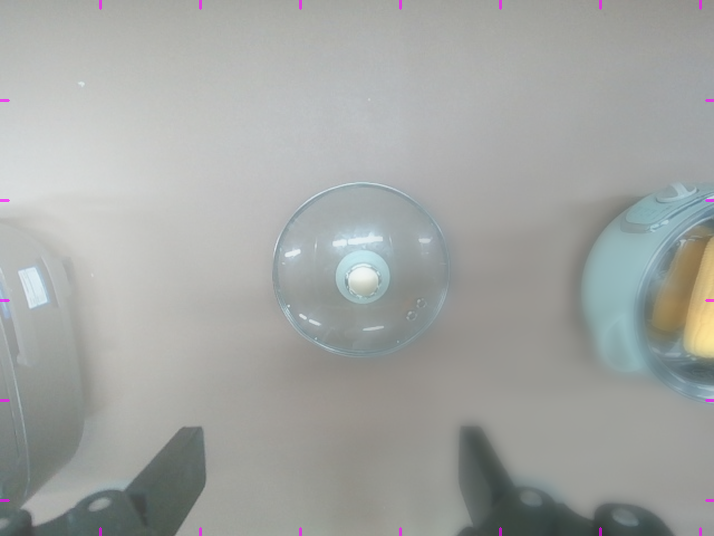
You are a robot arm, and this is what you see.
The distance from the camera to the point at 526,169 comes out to 56.7 cm.
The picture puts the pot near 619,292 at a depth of 48.9 cm.
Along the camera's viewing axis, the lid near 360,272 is 53.1 cm out.
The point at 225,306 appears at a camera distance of 59.6 cm.
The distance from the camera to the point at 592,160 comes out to 56.5 cm.
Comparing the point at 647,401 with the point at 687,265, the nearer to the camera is the point at 687,265.
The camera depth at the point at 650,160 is 56.6 cm.
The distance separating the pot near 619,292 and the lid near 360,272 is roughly 29.9 cm.
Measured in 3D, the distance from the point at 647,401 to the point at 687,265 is 25.2 cm.
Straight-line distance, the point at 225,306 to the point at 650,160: 60.3 cm.
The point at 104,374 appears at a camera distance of 61.3 cm.
